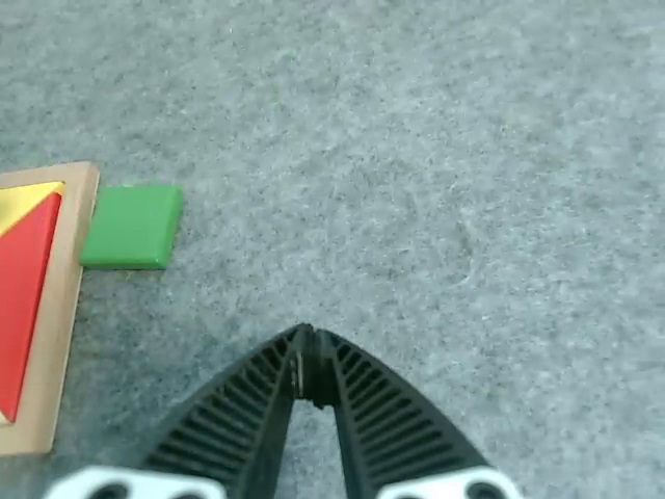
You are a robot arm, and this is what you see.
[request] Based on the image, is the green square more than 1.6 cm across? Answer yes or no.
[reply] yes
[request] Please state how far the green square at pixel (135,218) has to travel left/right, up/down and forward/back, in directions relative to the camera, to get to the red triangle at pixel (26,241).
[reply] 4.5 cm to the left, 0.9 cm down and 0.1 cm forward
[request] Which way, left or right, should the yellow triangle at pixel (17,200) be dragged across the image to reach the green square?
[reply] right
